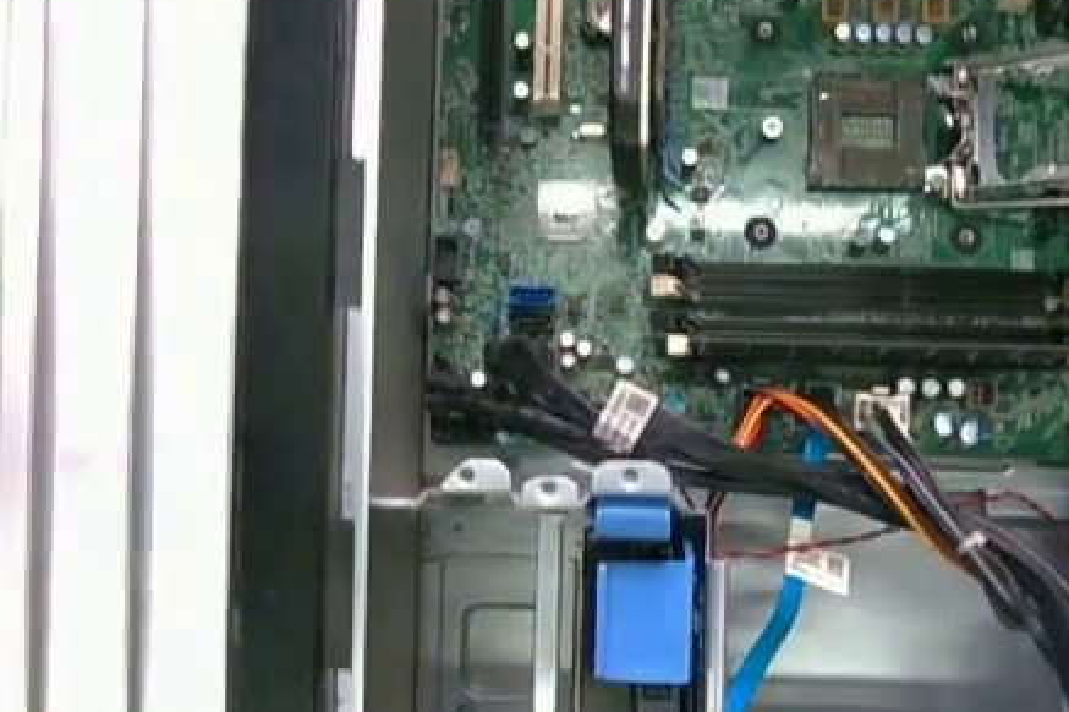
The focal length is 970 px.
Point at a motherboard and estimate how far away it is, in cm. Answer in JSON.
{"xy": [705, 130], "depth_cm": 35.9}
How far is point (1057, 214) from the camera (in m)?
0.349
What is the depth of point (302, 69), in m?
0.201
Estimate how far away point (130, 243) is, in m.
0.383
